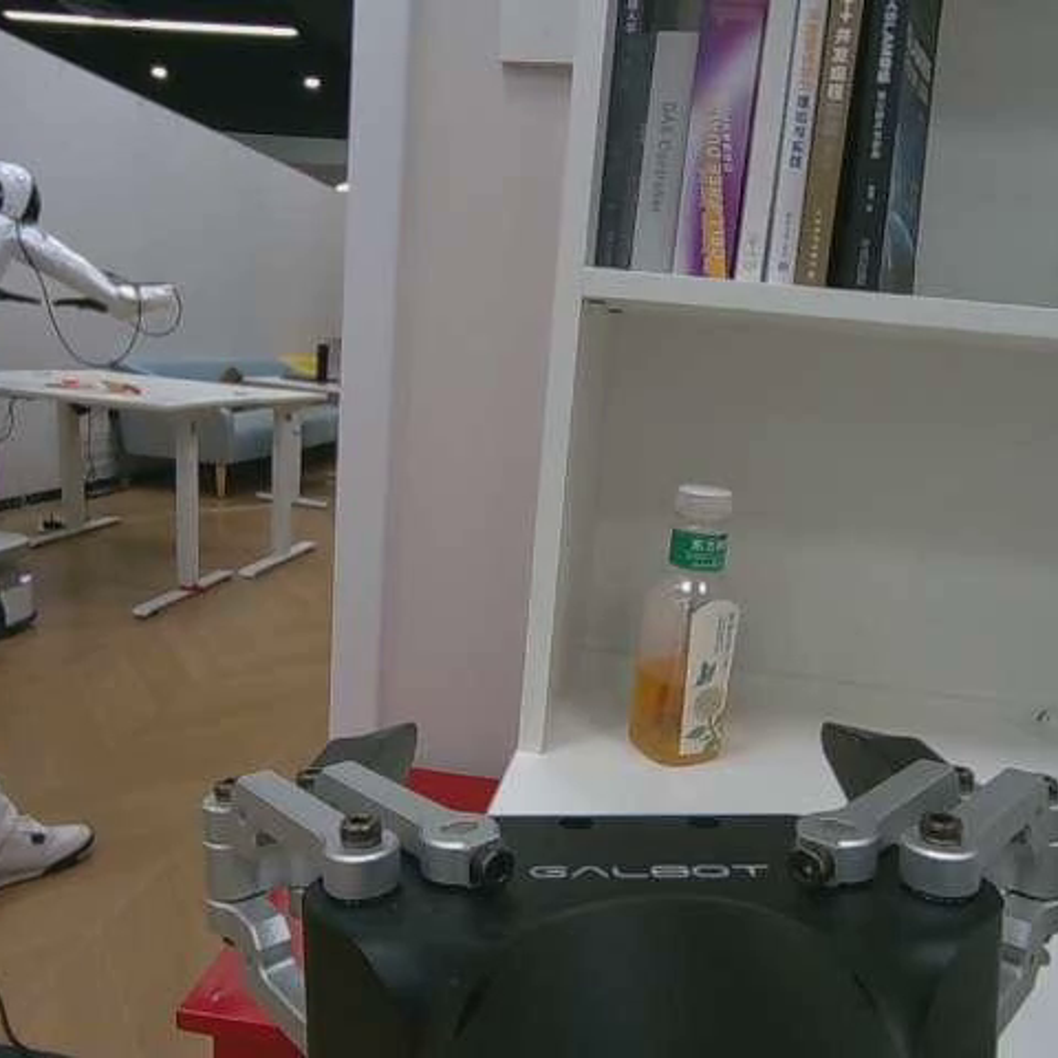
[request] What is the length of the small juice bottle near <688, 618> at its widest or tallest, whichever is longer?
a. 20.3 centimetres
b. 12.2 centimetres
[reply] a.
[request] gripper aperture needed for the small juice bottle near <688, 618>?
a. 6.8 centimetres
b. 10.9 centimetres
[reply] a.
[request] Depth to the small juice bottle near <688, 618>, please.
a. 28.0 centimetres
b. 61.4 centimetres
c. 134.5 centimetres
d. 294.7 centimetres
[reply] b.
